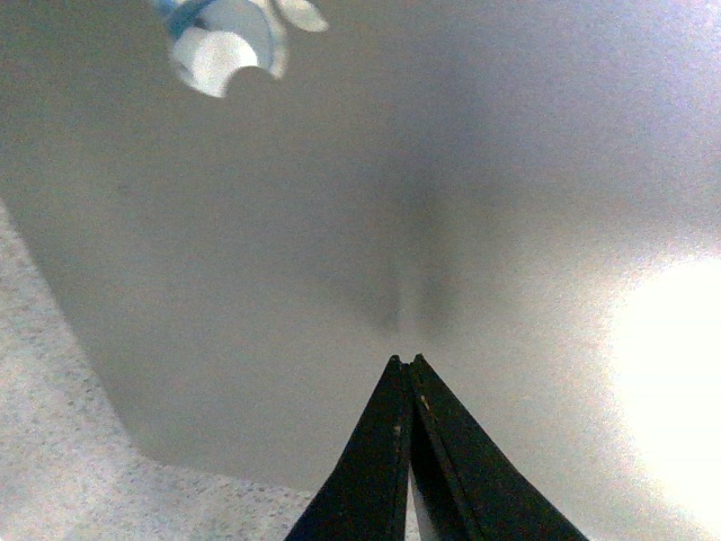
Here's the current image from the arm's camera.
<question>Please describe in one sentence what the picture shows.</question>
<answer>The dark, pointed fingers of a gripper are seen over a smooth grey laptop lid with a shiny apple logo, which rests on a pale speckled surface, with a bright glare at the right.</answer>
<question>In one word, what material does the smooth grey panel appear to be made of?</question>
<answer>Metal</answer>
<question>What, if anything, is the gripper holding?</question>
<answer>Nothing visible</answer>
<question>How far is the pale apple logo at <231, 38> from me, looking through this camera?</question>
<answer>I'd estimate 9.6 centimeters.</answer>
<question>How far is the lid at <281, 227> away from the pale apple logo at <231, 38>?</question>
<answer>roughly 4.3 centimeters</answer>
